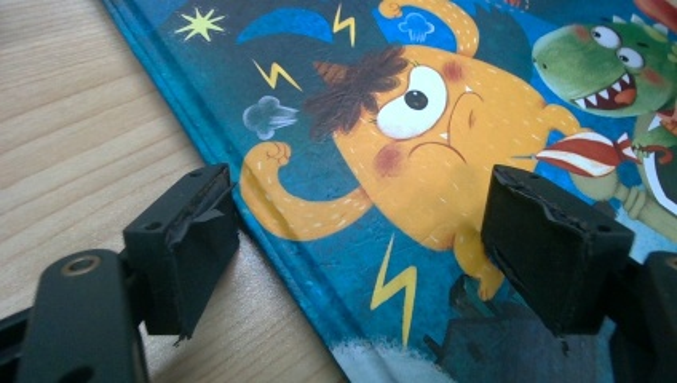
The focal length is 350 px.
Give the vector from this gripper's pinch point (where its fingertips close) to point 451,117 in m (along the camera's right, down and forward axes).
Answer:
(0.029, -0.027, 0.007)

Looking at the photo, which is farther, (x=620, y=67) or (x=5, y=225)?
(x=620, y=67)

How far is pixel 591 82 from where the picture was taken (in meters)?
0.140

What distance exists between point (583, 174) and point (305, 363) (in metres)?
0.107

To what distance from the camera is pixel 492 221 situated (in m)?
0.091

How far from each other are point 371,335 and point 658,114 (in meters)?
0.146

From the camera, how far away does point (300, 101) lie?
111 mm

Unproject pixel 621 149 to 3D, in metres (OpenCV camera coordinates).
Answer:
(0.102, -0.015, 0.124)

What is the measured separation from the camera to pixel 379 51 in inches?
5.11

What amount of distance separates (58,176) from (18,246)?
2.2cm

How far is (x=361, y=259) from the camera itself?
3.63 inches

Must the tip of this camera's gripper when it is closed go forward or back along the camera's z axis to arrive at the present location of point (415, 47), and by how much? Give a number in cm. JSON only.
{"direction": "forward", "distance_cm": 2.3}

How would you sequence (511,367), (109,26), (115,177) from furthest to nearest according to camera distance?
(109,26)
(115,177)
(511,367)

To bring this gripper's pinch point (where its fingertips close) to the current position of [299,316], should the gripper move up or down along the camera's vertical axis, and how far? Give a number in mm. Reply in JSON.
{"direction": "down", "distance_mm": 33}

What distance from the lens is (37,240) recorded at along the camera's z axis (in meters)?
0.095

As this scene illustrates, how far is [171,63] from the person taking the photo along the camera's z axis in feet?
0.376

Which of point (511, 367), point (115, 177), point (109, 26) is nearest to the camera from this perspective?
point (511, 367)

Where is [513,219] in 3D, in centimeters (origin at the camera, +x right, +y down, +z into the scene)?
(4.2, 0.7, 8.3)

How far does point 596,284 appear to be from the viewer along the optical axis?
0.065 meters

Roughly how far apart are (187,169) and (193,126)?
14 mm

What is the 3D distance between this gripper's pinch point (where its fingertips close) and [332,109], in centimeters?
3.1

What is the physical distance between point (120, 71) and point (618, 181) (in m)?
0.178

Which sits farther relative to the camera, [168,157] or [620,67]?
[620,67]

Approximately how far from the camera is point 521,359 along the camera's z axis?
8.7 centimetres

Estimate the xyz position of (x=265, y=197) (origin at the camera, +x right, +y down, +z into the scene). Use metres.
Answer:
(-0.020, 0.001, 0.096)

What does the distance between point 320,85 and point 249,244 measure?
5.8 centimetres

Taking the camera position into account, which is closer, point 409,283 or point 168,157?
point 409,283
